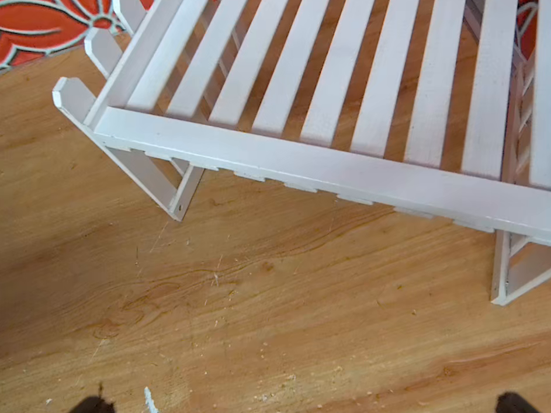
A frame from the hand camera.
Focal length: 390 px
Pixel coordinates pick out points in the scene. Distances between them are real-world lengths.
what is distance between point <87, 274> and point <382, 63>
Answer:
Approximately 315 mm.
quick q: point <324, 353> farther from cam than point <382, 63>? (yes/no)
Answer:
Yes.
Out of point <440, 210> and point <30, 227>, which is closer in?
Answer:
Point <440, 210>.
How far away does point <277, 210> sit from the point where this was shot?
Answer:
Approximately 367 mm.
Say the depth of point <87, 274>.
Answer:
Approximately 383 mm.
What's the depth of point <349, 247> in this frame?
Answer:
Approximately 338 mm.
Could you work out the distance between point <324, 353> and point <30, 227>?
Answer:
Approximately 320 mm.
